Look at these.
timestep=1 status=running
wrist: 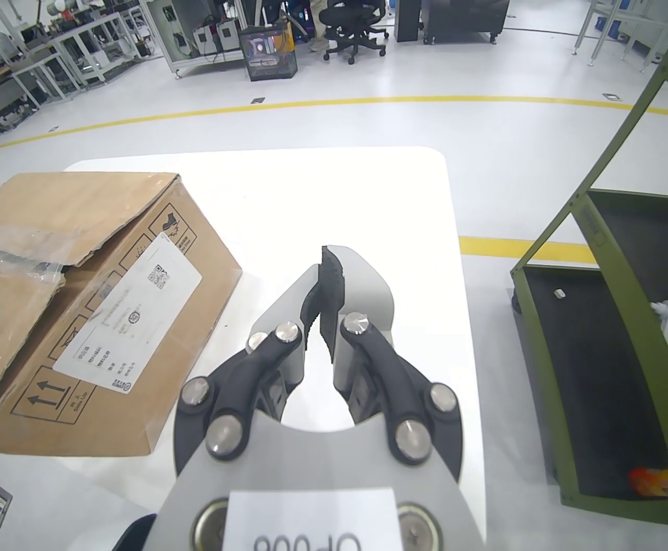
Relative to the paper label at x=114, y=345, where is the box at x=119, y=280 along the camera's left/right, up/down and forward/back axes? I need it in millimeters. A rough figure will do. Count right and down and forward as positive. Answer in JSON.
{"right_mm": 8, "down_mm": -53, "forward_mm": -4}
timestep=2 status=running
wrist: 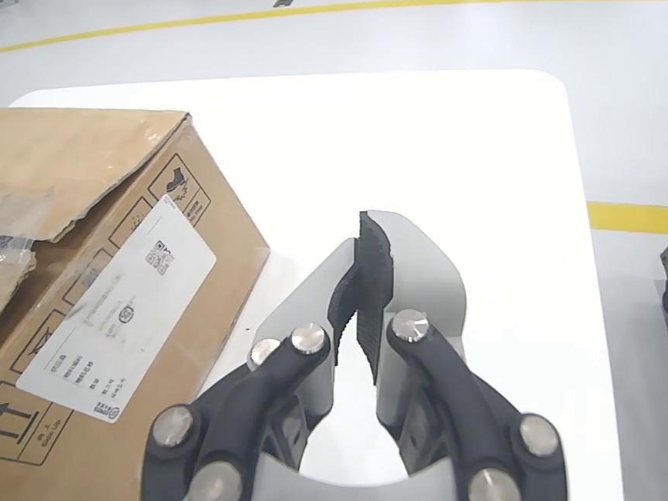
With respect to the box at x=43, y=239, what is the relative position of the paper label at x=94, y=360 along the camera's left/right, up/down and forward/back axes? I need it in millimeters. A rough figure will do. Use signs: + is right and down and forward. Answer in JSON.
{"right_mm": 7, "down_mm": 69, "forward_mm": 27}
